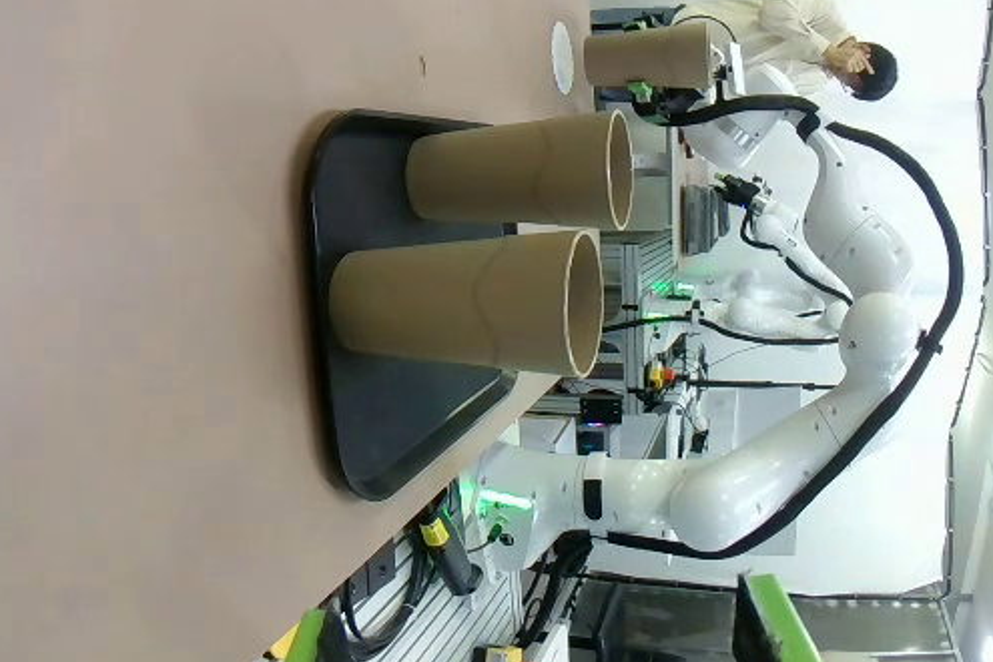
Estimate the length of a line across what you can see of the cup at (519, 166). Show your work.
Real span: about 6.7 cm
Edges: (519, 125), (519, 219)
Span in pixels = 219 - 125 = 94 px
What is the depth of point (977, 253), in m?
3.05
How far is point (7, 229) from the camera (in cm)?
21.9
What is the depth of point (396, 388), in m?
0.55
